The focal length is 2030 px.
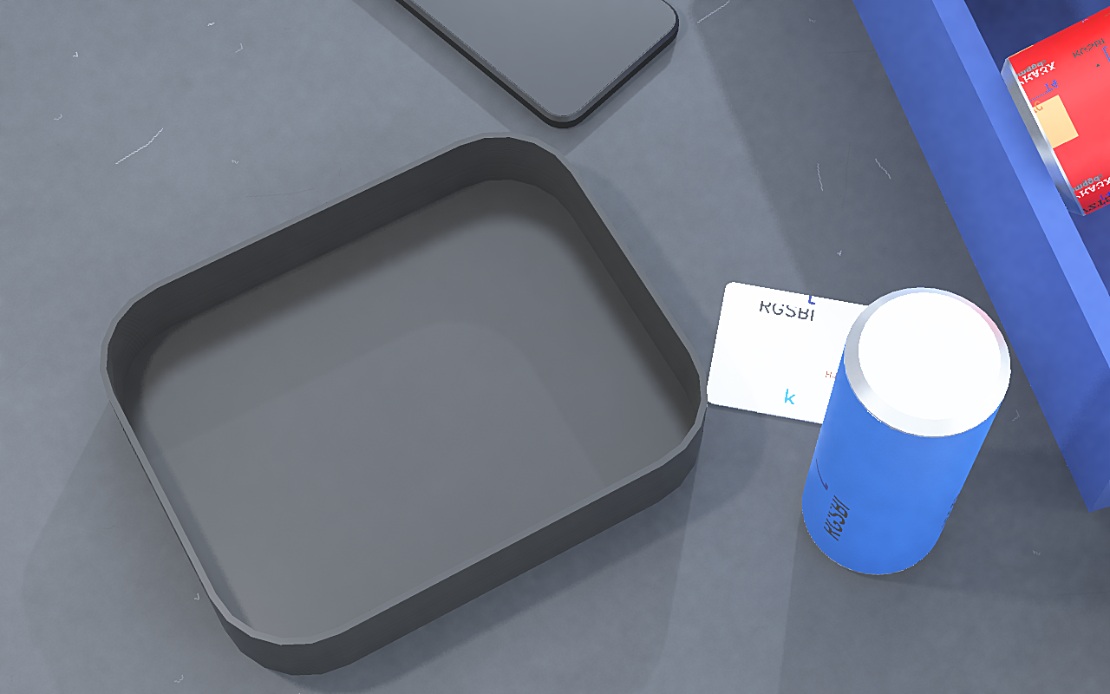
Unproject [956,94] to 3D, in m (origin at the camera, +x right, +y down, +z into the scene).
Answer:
(0.154, -0.097, 0.782)

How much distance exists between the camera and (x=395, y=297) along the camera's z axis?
0.80 metres

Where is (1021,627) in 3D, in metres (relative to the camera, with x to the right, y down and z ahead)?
(0.171, 0.103, 0.746)

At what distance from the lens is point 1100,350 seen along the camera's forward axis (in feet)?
2.34

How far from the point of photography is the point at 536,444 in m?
0.78

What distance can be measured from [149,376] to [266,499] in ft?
0.23

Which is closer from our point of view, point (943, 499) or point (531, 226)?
point (943, 499)

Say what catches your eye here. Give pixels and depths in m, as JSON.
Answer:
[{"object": "can", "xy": [903, 428], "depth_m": 0.638}]

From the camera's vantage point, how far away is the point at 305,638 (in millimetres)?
707

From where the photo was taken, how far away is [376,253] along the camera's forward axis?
0.81 meters

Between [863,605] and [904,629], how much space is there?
0.02 metres

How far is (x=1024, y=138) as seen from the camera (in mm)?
752

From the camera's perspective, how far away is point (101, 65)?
85.6cm

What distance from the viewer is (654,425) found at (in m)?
0.78

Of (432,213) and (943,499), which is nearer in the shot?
(943,499)

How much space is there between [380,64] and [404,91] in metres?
0.02

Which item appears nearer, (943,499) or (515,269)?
(943,499)
